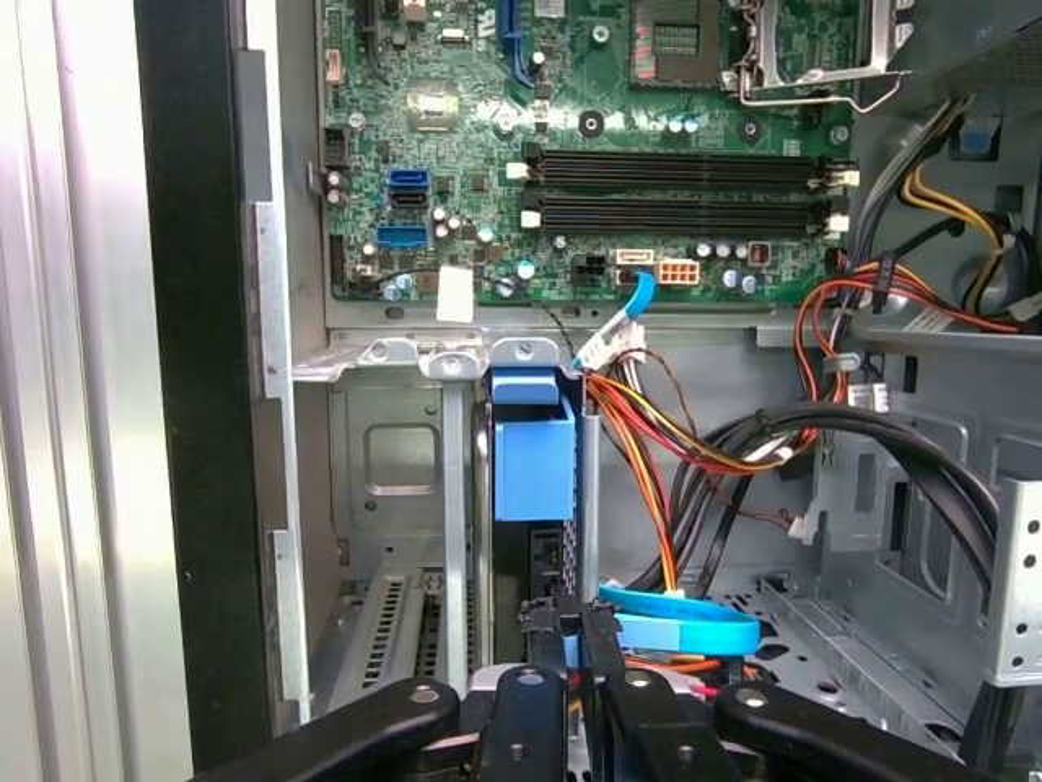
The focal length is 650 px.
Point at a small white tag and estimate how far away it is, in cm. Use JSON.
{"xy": [453, 277], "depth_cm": 25.6}
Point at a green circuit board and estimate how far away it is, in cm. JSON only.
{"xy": [425, 96], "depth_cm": 29.3}
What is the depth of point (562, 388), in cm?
17.9
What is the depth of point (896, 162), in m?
0.308
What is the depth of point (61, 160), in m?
0.297
